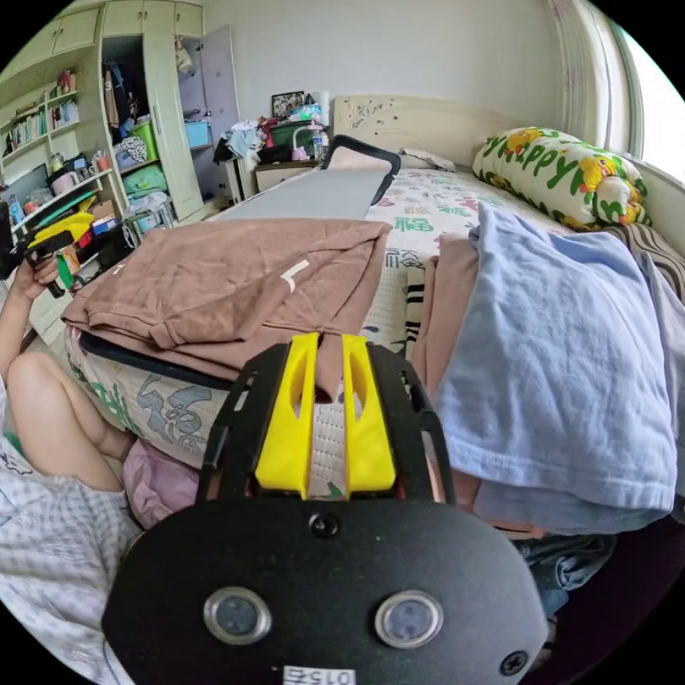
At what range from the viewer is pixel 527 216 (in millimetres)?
758

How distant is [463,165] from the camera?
1.627 m

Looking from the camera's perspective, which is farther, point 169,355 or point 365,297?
point 365,297

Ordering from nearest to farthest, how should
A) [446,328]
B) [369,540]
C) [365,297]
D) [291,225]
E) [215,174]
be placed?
[369,540] < [446,328] < [365,297] < [291,225] < [215,174]

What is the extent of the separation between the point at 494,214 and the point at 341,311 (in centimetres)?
26.3

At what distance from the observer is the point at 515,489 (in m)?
0.143

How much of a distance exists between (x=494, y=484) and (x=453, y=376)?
0.101 metres

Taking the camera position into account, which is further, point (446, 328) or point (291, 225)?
point (291, 225)

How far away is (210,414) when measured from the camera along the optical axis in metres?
0.253

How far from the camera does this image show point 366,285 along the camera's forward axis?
0.346m

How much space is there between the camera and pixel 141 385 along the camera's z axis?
10.98 inches

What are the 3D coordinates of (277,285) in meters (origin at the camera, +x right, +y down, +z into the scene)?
(-0.086, -0.075, 0.303)

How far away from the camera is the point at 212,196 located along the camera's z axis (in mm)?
2504

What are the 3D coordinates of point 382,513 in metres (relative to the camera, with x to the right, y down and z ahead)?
(0.010, 0.040, 0.047)

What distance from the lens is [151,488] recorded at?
1.469 feet

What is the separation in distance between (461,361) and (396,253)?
0.316 meters

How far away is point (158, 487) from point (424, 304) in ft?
2.499

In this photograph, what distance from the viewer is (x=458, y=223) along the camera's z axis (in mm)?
569

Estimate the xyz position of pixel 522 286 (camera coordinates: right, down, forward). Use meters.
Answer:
(0.178, -0.055, 0.195)

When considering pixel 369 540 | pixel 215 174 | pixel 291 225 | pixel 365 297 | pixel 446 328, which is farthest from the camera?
pixel 215 174

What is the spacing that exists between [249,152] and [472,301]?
2.483 meters

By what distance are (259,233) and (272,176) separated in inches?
71.61
